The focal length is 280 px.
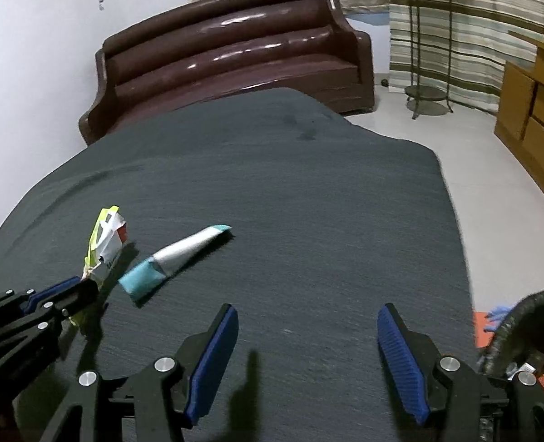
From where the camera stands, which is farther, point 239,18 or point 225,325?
point 239,18

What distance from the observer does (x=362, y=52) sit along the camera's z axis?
1.339 meters

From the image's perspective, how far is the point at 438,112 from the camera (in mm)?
1476

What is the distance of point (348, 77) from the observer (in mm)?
1452

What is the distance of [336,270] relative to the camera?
157 millimetres

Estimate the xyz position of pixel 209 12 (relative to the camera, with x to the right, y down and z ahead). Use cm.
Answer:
(-50.4, -148.8, 156.9)

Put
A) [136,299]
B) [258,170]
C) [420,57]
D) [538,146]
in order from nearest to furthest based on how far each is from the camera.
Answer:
1. [136,299]
2. [258,170]
3. [538,146]
4. [420,57]

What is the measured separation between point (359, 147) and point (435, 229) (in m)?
0.121

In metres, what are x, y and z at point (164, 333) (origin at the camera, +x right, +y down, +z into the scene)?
(-0.067, 0.066, 0.152)

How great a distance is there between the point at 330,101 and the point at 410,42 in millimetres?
789

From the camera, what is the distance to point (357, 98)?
5.049 feet

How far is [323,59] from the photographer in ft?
5.190

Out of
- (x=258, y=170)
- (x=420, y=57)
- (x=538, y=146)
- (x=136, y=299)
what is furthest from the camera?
(x=420, y=57)

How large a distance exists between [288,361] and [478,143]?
1599mm

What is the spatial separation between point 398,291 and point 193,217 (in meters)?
0.165

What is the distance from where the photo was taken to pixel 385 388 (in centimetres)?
10.2

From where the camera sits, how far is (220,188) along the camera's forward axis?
24.8 centimetres

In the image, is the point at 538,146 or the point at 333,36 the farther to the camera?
the point at 333,36

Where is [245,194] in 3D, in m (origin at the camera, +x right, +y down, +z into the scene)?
(-0.022, -0.022, 0.232)

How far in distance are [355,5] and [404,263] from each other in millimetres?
2211

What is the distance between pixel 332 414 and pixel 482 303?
31.55 inches

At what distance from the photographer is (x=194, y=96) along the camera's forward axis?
1.527 m

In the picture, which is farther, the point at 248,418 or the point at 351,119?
the point at 351,119
